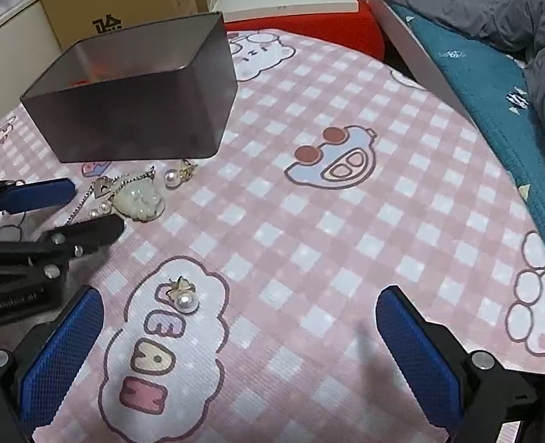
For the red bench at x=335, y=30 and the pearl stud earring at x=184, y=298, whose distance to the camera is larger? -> The red bench.
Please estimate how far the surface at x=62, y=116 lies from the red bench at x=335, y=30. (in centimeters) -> About 131.2 cm.
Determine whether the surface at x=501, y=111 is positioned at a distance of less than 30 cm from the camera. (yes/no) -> No.
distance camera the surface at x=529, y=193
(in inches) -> About 19.8 in.
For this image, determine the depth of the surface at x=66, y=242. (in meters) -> About 0.145 m.
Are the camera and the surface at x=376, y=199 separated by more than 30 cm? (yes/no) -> No.
